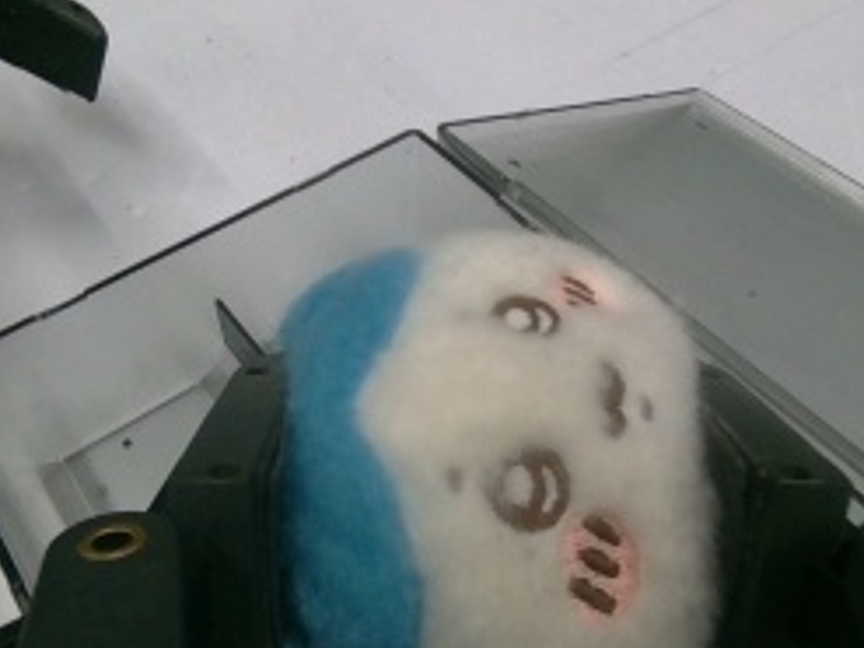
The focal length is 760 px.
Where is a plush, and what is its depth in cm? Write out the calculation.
Position in the image: (494, 499)
Opposite edges: (284, 517), (710, 501)
Span in the image = √((710 - 284)² + (517 - 501)²) = 426 px
Physical span ≈ 4.6 cm
Distance from the camera = focal length · physical span / span in the image = 760 · 4.6 / 426 = 8.2 cm
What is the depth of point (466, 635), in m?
0.075
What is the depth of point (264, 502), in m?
0.078
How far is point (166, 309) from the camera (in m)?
0.171
